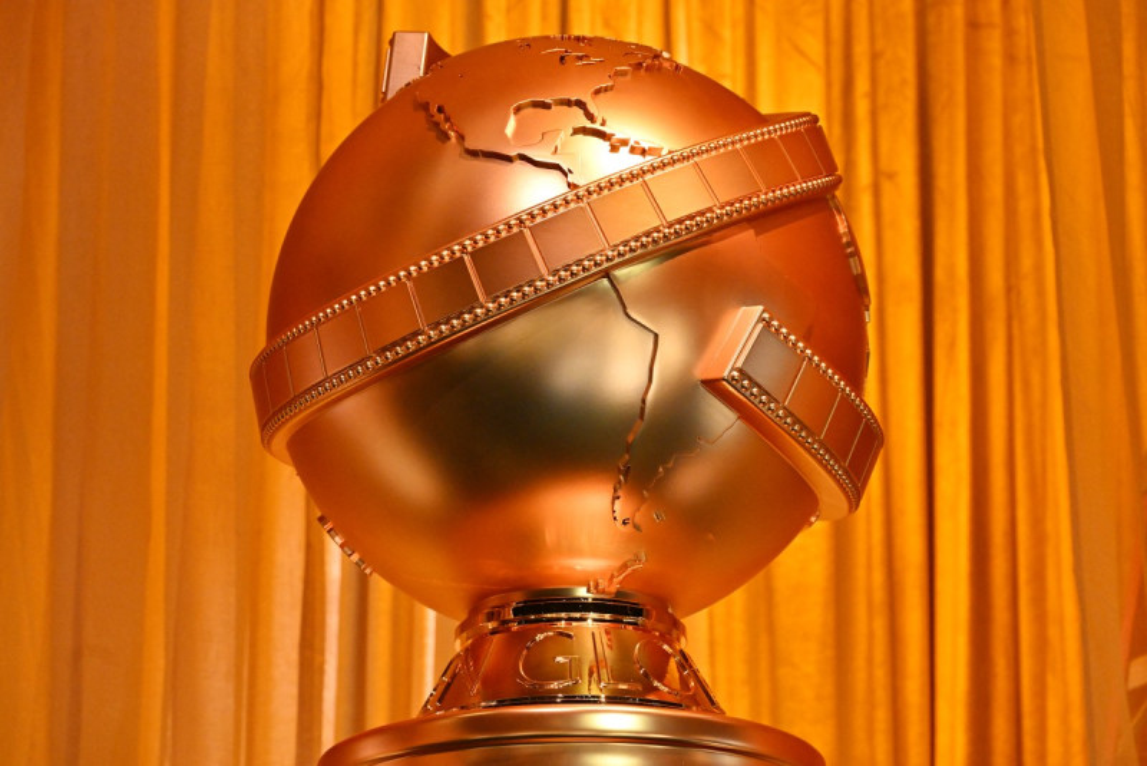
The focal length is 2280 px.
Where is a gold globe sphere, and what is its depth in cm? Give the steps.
Location: (569, 330)
Edge pixels: (268, 339), (862, 322)
Span in the image = √((862 - 268)² + (339 - 322)²) = 594 px
Real span ≈ 75.5 cm
Distance from the camera = focal length × real span / span in the image = 2280 × 75.5 / 594 = 289.8 cm
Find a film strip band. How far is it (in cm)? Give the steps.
Location: (539, 261)
Edge pixels: (251, 386), (823, 132)
Span in the image = √((823 - 251)² + (386 - 132)²) = 626 px
Real span ≈ 78.5 cm
Distance from the camera = focal length × real span / span in the image = 2280 × 78.5 / 626 = 285.9 cm
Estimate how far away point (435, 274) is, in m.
2.837
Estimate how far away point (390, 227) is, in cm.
291.1
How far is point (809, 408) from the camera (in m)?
2.919
